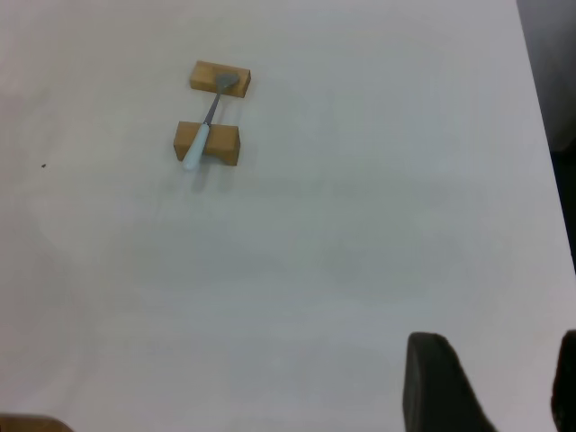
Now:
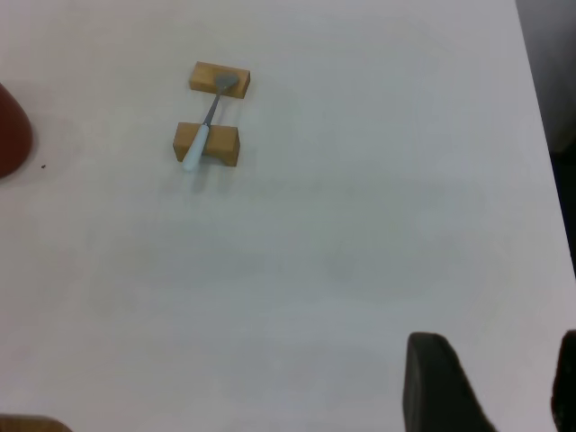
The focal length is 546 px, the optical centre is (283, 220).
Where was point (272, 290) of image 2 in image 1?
[272, 290]
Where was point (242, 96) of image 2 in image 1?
[242, 95]
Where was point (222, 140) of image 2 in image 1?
[223, 140]
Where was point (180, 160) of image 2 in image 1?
[180, 159]
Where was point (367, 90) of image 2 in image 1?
[368, 89]
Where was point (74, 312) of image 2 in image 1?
[74, 312]
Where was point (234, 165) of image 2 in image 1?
[234, 164]
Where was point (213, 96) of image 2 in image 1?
[214, 95]
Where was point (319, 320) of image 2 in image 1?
[320, 320]
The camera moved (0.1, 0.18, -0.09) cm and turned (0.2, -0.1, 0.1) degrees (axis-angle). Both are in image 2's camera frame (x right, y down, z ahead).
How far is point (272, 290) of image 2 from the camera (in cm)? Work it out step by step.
In image 1: (272, 290)
Lens distortion: small
Without the rotation = (272, 290) rotated by (-0.2, 0.1, -0.1) degrees = (273, 292)
Parallax in y = 292 − 290 = 2 px, too small to triangulate
Depth by eye ≈ 50.2 cm
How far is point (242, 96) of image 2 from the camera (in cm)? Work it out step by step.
In image 1: (242, 95)
Lens distortion: small
Without the rotation = (242, 95) rotated by (-0.2, 0.1, -0.1) degrees = (243, 97)
Parallax in x = 243 − 242 = 1 px, too small to triangulate
Depth by eye ≈ 61.1 cm
